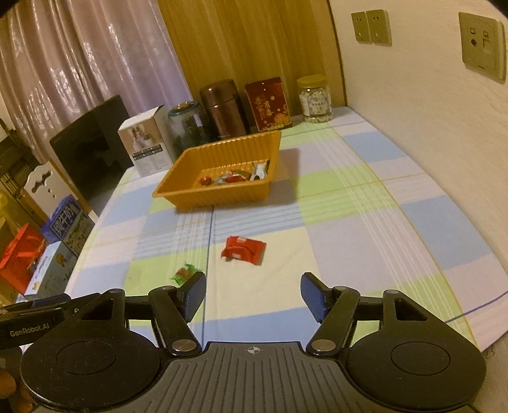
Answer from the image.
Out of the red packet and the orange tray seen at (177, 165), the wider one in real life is the orange tray.
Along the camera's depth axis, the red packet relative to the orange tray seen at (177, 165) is closer.
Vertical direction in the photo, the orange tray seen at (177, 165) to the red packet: down.
